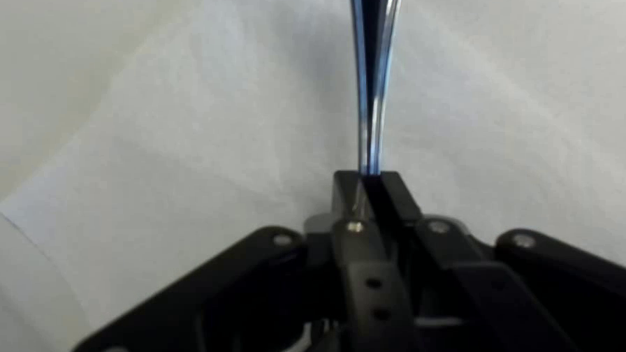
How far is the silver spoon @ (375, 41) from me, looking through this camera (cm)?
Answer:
Approximately 15.3 cm.
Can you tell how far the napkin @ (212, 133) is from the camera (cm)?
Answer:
Approximately 20.6 cm.
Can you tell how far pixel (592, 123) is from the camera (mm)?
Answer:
Approximately 181 mm.
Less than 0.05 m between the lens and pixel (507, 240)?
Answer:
No.
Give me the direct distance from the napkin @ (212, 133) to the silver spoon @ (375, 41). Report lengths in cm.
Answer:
Approximately 8.3 cm.
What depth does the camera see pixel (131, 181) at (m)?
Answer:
Approximately 0.211 m.
